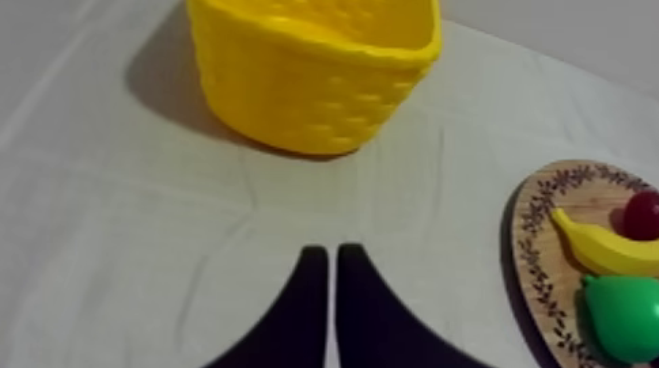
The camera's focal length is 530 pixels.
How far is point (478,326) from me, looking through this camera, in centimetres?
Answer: 34.2 cm, roughly.
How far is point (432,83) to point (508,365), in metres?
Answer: Around 0.339 m, point to point.
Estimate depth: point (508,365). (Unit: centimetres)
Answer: 32.2 cm from the camera.
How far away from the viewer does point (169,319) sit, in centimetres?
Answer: Close to 28.6 cm.
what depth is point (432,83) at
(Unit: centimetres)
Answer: 56.8 cm from the camera.
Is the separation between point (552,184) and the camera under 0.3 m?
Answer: no
